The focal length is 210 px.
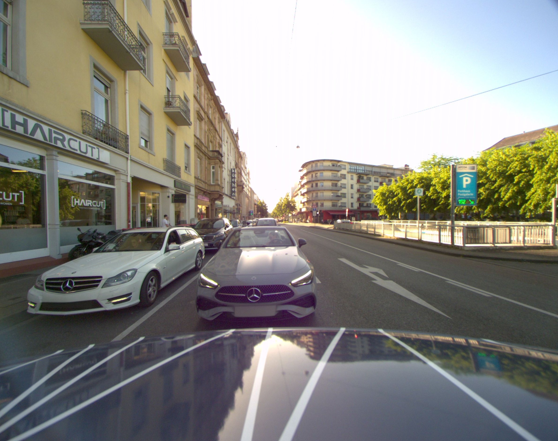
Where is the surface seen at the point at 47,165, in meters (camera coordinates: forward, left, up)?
(6.29, 7.13, 1.68)

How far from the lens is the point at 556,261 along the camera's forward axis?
778cm

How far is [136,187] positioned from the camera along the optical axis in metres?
13.0

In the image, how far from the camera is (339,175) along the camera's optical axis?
6332 cm

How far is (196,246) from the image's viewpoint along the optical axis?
6.61 meters

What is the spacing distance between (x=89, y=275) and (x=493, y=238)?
14.2 meters

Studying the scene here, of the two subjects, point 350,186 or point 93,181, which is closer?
point 93,181

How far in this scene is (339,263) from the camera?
25.4ft

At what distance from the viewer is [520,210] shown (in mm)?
17479

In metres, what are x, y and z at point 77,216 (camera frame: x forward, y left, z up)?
(10.72, 10.55, 0.22)

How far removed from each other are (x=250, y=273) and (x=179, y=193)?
15.1 meters

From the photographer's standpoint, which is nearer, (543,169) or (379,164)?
(543,169)

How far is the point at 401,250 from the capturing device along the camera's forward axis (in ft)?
37.7

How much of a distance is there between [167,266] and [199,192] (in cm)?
1657

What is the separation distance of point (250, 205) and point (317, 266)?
69.3 m

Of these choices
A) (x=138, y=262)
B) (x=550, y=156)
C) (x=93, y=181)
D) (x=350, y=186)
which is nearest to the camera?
(x=138, y=262)

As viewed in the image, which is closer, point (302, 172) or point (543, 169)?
point (543, 169)

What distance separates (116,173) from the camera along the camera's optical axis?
30.1ft

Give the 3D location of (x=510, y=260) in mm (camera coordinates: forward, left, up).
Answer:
(8173, -8435, -1448)

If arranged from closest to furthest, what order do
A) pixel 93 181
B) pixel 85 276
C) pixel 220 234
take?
pixel 85 276
pixel 220 234
pixel 93 181

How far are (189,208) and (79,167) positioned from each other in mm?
10139

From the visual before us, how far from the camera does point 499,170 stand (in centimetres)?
1912

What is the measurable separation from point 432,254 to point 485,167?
1589 cm
